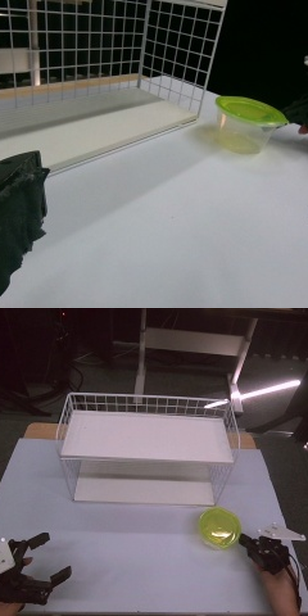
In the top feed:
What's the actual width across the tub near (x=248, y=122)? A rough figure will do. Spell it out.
Nine centimetres
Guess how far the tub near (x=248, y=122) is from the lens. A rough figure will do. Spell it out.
Thirty-eight centimetres
